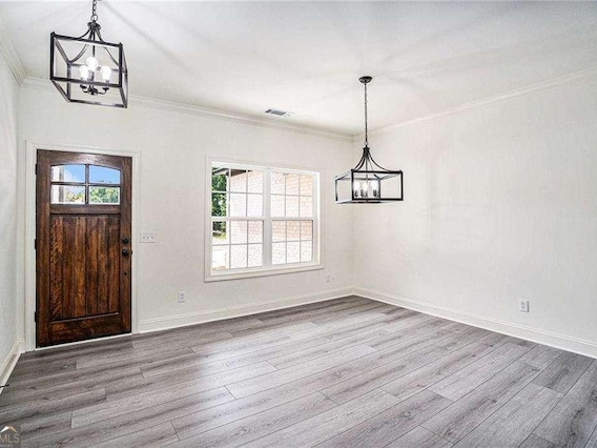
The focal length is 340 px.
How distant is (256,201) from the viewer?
16.5 feet

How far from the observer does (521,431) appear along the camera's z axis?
223 centimetres

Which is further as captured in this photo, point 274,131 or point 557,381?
point 274,131

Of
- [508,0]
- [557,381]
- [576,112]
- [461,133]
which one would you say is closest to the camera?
[508,0]

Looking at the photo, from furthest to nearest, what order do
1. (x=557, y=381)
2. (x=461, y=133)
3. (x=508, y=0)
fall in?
(x=461, y=133), (x=557, y=381), (x=508, y=0)

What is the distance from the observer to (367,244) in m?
5.81

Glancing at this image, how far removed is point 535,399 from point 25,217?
4.88 meters

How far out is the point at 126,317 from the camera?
3888mm

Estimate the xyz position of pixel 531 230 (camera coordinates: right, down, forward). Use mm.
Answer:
(2606, 76, 3831)

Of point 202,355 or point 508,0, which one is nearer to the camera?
point 508,0

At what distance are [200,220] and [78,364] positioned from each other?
6.67 feet

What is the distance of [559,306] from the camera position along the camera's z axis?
3.63m

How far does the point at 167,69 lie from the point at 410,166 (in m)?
3.58

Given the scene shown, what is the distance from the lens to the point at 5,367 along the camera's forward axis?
282 centimetres

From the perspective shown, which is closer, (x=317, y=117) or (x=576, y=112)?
(x=576, y=112)

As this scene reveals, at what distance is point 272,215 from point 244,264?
0.88 m

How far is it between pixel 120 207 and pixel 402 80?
3452mm

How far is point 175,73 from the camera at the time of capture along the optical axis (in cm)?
333

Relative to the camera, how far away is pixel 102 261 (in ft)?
12.3

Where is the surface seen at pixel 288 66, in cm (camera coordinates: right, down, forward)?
(-10, -152, 324)

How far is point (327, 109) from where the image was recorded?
452 cm

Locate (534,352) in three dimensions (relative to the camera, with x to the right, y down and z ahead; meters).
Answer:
(2.41, 1.32, 3.49)

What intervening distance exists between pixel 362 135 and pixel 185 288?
12.6 feet
